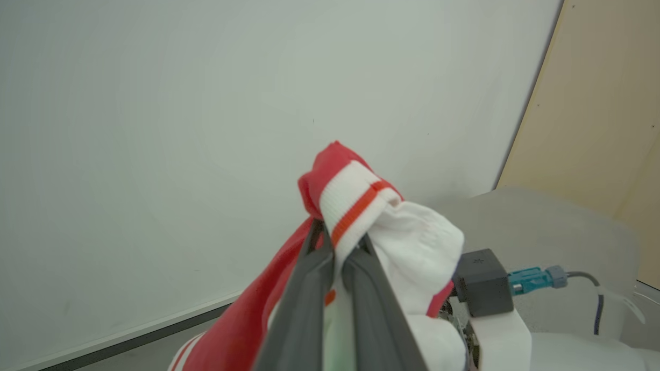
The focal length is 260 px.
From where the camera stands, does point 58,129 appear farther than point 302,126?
No

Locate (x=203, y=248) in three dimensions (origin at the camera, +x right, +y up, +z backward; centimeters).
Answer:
(-33.9, -16.9, -69.0)

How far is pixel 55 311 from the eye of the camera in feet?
1.741

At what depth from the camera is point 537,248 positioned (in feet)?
2.279

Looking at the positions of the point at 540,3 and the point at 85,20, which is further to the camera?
the point at 540,3

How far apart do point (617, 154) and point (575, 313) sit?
1.093 metres

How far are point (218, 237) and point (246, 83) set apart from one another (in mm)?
407

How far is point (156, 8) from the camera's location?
18.57 inches

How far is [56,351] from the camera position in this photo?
555 mm

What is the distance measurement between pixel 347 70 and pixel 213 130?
1.328 ft

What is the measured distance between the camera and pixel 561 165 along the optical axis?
1290mm

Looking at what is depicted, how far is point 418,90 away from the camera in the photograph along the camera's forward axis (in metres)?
0.951

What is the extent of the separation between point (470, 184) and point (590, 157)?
53.9cm

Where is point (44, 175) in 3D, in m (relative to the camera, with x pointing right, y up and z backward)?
(-0.524, 0.019, -0.455)

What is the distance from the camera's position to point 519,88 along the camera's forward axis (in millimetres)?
1394

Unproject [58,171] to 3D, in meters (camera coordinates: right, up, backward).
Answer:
(-0.507, 0.027, -0.466)

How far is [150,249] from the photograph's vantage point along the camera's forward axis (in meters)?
0.611

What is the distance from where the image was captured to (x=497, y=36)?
1100 millimetres

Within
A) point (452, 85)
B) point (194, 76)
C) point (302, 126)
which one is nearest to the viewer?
point (194, 76)

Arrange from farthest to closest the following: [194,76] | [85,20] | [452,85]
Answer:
[452,85], [194,76], [85,20]

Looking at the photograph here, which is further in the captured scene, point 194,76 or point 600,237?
point 600,237

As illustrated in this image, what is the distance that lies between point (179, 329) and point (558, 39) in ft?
6.415

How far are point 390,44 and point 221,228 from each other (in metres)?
0.733
